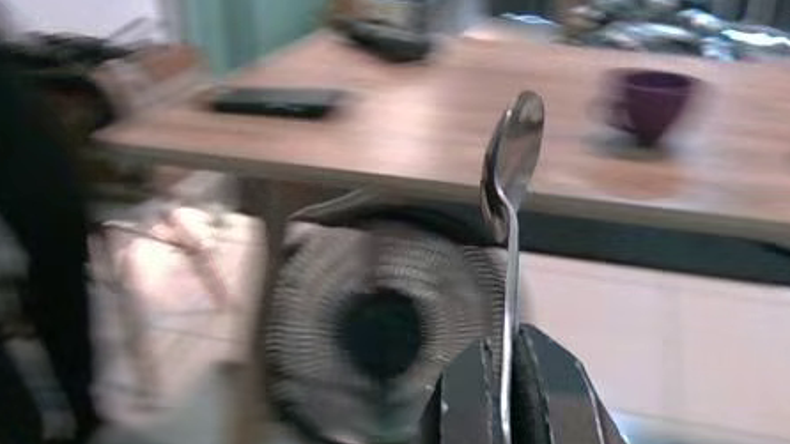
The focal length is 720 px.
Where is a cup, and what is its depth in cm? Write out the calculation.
Pixel: (645, 101)
Endpoints: (603, 95), (681, 115)
Size in the image = sqrt((681 - 603)**2 + (115 - 95)**2) = 81 px
Actual size ~ 8.3 cm
Distance from the camera = focal length * actual size / size in the image = 720 * 8.3 / 81 = 73.8 cm
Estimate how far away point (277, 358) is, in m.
0.864
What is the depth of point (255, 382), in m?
0.870
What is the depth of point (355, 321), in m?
0.883
